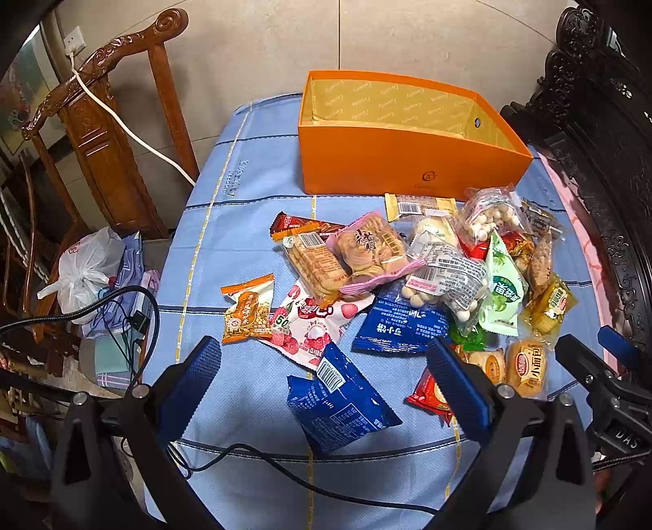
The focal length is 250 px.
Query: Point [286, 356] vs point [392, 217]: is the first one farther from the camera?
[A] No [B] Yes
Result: [A]
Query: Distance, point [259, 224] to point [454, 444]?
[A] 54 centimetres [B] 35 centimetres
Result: [B]
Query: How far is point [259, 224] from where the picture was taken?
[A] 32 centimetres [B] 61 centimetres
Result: [A]
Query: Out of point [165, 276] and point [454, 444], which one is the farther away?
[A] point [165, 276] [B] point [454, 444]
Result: [A]
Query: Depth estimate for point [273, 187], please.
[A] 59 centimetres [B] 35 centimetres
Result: [B]
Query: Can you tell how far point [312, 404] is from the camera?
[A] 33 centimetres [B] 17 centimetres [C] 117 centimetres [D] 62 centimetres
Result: [B]
